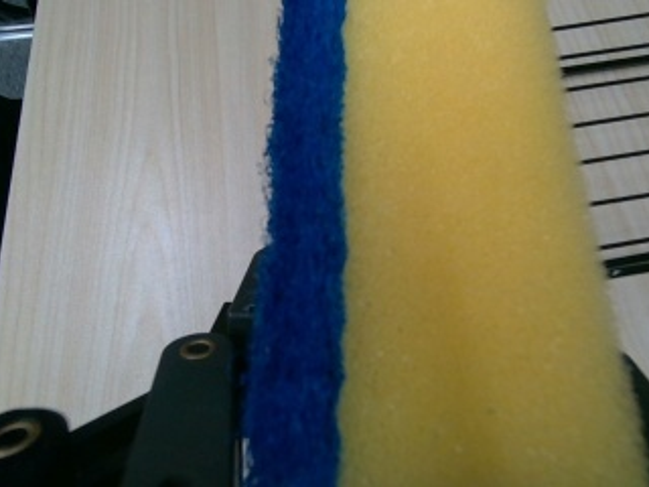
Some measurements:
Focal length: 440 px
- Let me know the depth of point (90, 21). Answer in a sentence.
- The camera is separated from point (90, 21) by 26.0 cm.
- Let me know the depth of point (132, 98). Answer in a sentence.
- The camera is separated from point (132, 98) by 23.7 cm.
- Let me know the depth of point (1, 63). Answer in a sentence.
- The camera is separated from point (1, 63) by 117.2 cm.
